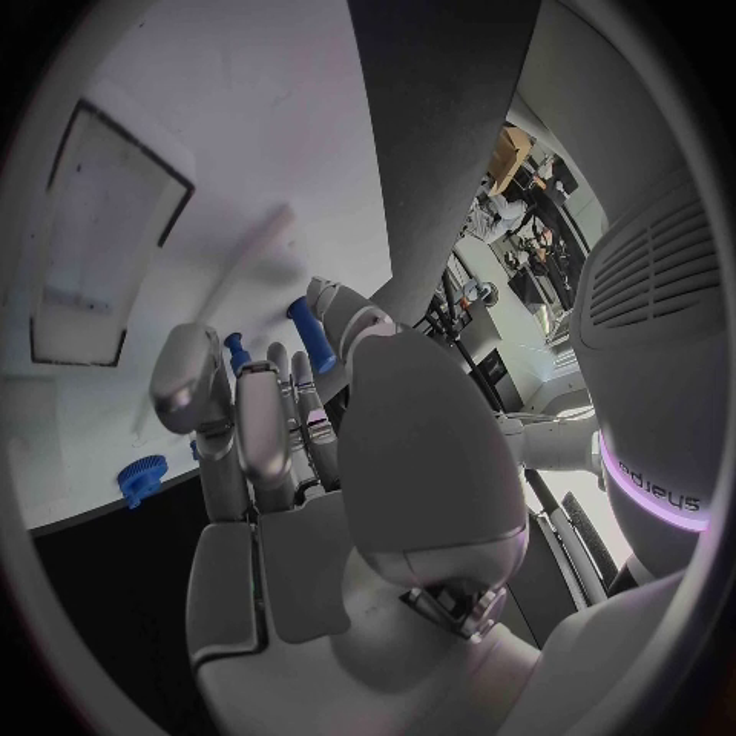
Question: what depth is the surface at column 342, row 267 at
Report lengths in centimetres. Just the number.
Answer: 15.1

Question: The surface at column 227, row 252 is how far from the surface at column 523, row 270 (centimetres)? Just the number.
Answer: 363.0

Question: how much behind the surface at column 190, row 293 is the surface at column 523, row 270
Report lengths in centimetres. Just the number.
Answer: 237.7

